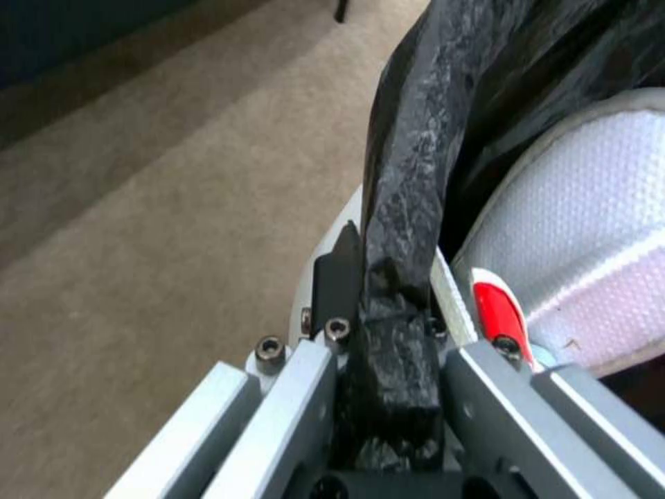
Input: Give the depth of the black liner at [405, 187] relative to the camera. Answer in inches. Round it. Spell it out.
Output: four inches
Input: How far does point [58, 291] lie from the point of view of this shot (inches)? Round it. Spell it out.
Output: sixteen inches
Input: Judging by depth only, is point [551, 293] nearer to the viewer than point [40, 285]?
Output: yes
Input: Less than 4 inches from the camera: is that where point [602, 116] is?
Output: no
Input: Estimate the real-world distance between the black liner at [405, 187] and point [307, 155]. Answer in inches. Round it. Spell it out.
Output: twenty-one inches
